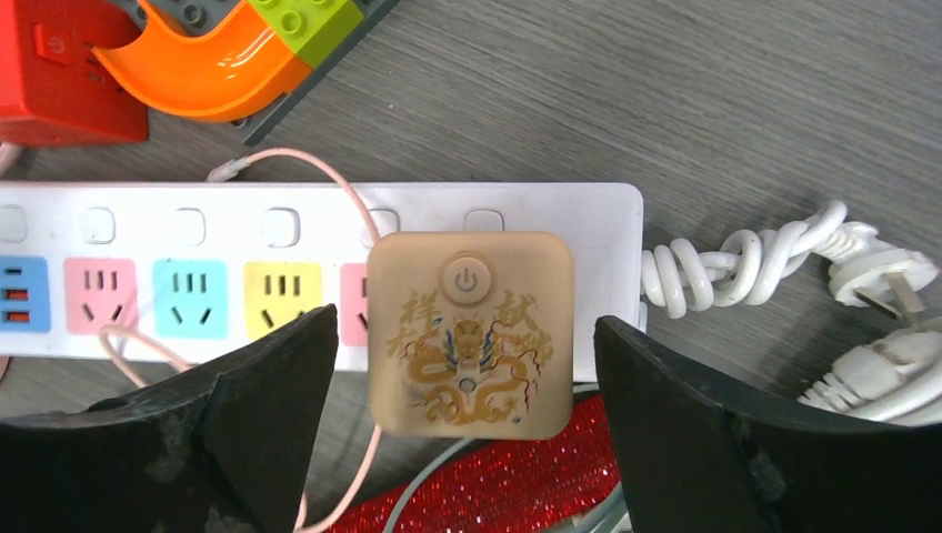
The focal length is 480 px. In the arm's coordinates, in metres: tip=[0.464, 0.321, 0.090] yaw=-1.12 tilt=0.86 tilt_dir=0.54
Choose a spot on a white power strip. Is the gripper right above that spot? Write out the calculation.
White power strip: pixel (92, 235)
Where the gripper would land: (463, 322)
Error right in the picture ≈ -0.167 m
Error up in the picture ≈ 0.029 m
Picture right, in the arm's axes = (cos(yaw), sin(yaw)) = (cos(-1.12), sin(-1.12)) = (0.436, -0.900)
Picture up, in the arm's axes = (-sin(yaw), cos(yaw)) = (0.900, 0.436)
Move = error right * picture right + error up * picture up = -0.167 * (0.436, -0.900) + 0.029 * (0.900, 0.436) = (-0.047, 0.163) m
New position = tip + move = (0.464, 0.321) + (-0.047, 0.163) = (0.417, 0.484) m
Distance to move = sqrt((-0.047)^2 + 0.163^2) = 0.170 m
Lined up (within 0.02 m)? 0.170 >= 0.02, so no
